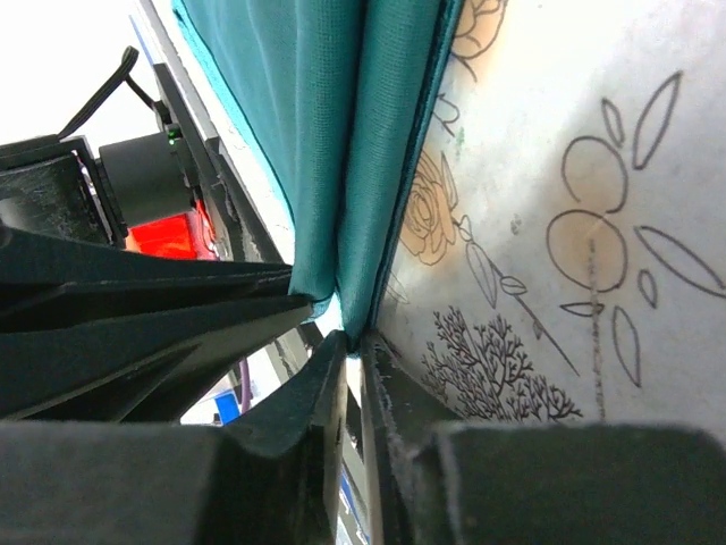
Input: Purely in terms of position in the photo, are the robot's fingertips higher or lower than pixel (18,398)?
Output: Higher
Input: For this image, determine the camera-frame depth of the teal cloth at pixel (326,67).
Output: Approximately 88 millimetres
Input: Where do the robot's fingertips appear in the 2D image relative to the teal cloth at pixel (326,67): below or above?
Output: Below
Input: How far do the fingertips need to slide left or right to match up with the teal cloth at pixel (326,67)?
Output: Left: 5 millimetres
